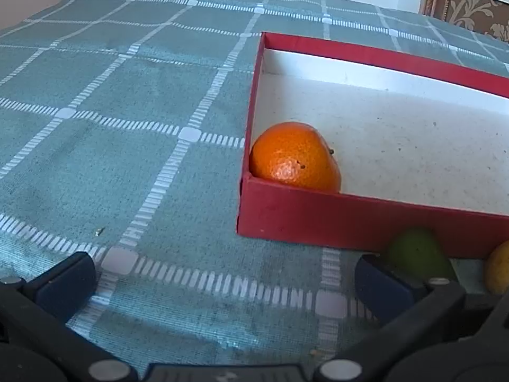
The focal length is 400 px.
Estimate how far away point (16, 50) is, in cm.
34.4
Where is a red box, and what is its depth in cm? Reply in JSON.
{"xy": [458, 121], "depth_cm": 27.5}
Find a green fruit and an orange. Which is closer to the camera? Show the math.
Green fruit: pixel (414, 252), depth ≈ 13.4 cm
Orange: pixel (290, 154), depth ≈ 15.9 cm
Depths: 13.4 < 15.9
Answer: green fruit
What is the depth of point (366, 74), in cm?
30.0
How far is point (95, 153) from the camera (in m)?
0.219
